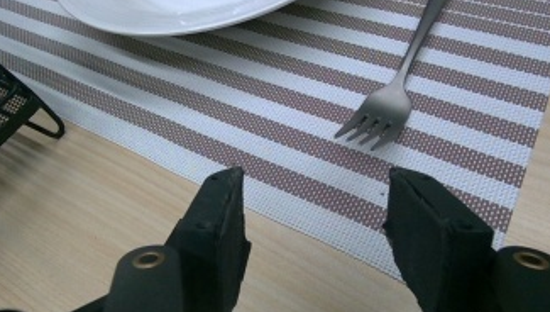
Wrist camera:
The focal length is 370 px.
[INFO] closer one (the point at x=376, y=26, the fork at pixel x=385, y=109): the fork at pixel x=385, y=109
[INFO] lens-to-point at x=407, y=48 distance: 20.9 cm
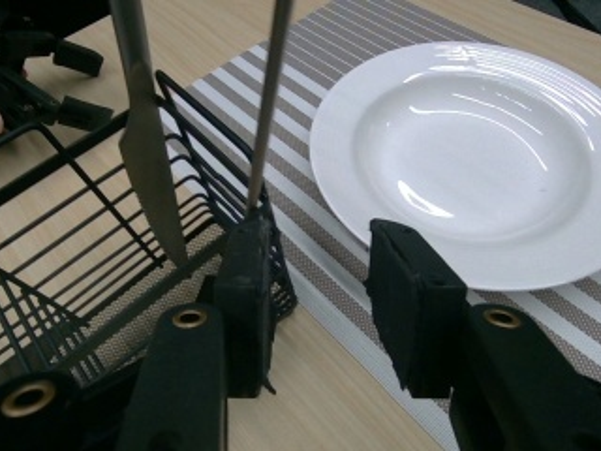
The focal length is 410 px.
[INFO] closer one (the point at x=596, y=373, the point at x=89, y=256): the point at x=596, y=373
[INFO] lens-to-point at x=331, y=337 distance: 24.5 cm
